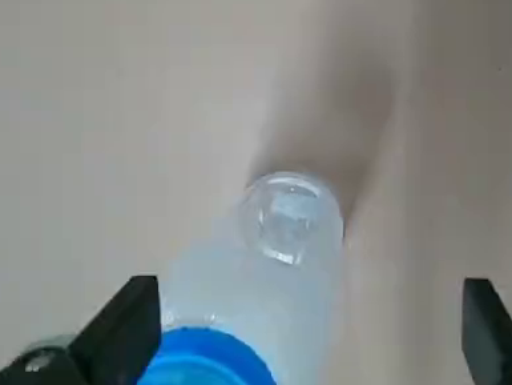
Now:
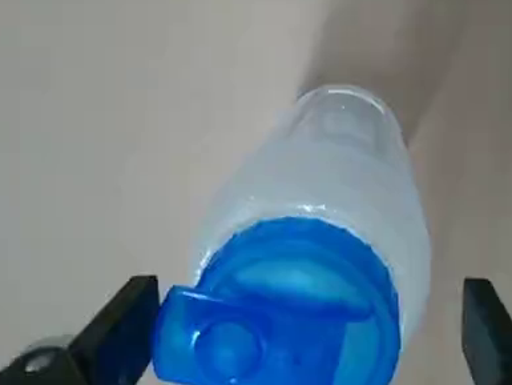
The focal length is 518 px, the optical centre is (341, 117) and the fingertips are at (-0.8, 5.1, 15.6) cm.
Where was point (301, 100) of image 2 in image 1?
[249, 188]
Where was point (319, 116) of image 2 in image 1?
[264, 202]
